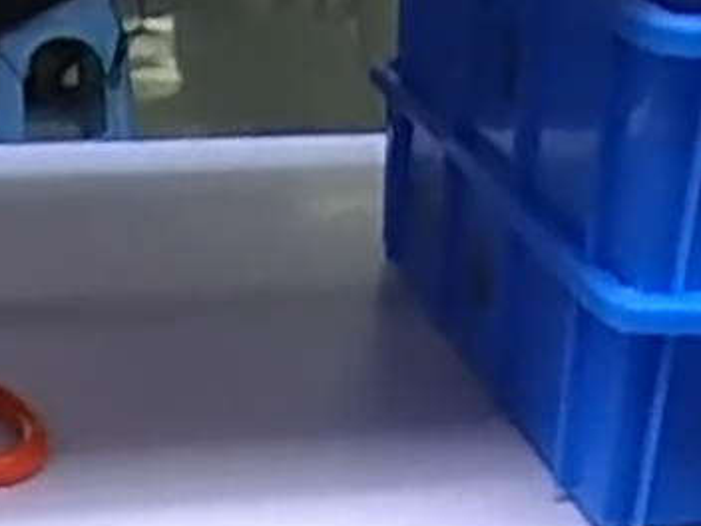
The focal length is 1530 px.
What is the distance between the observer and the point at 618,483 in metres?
0.346

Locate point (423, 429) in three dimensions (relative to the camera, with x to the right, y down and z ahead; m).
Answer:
(0.019, 0.044, 0.404)

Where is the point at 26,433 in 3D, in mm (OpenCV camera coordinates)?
(-78, 41, 366)

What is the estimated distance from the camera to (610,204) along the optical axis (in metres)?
0.332

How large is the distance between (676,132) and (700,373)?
56 mm

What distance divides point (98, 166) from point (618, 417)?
0.887 feet

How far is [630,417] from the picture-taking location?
0.339m

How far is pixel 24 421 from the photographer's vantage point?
0.368m

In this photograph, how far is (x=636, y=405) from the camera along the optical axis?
13.29 inches

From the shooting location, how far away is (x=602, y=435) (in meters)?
0.345

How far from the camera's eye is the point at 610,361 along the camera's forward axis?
0.339 m

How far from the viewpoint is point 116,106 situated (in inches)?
115.48

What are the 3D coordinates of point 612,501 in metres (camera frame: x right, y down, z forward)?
(0.060, 0.054, 0.348)

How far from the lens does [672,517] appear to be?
1.144ft
